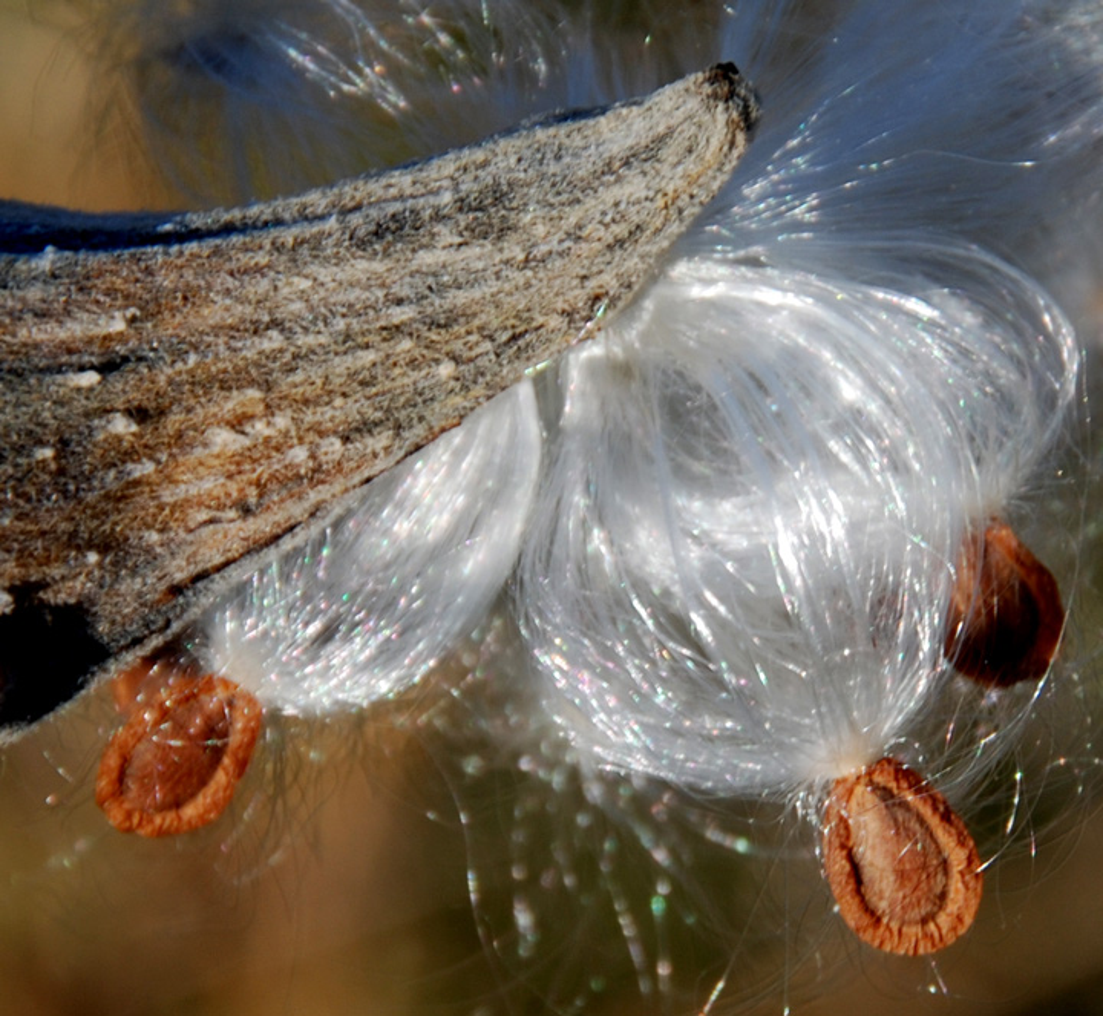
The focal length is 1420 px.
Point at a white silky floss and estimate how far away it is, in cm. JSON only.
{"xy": [388, 572], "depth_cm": 5.7}
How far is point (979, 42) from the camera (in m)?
0.057
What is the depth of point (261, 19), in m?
0.064
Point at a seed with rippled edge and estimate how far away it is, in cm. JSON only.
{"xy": [900, 860], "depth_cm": 5.6}
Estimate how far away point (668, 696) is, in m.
0.057
